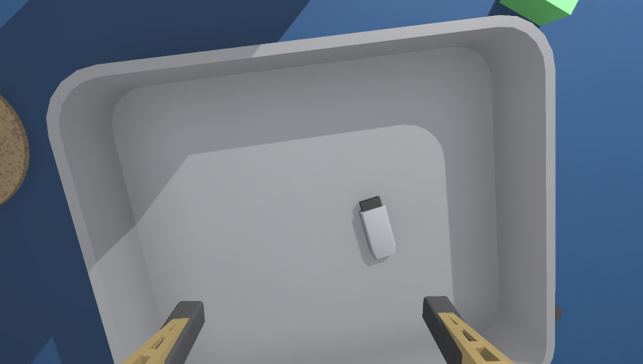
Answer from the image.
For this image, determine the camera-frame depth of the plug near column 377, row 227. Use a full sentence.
The camera's distance to the plug near column 377, row 227 comes out to 23.5 centimetres.
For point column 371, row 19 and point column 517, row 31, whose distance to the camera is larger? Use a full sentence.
Given point column 371, row 19 and point column 517, row 31, the farther one from the lens is point column 371, row 19.
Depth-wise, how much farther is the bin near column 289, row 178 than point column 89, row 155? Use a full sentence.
From the viewpoint, the bin near column 289, row 178 is farther than point column 89, row 155 by approximately 4.4 centimetres.
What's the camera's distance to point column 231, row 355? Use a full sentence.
From the lens, point column 231, row 355 is about 25.1 centimetres away.
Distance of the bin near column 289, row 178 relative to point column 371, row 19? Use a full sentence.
The vector from point column 371, row 19 to the bin near column 289, row 178 has a length of 11.7 centimetres.
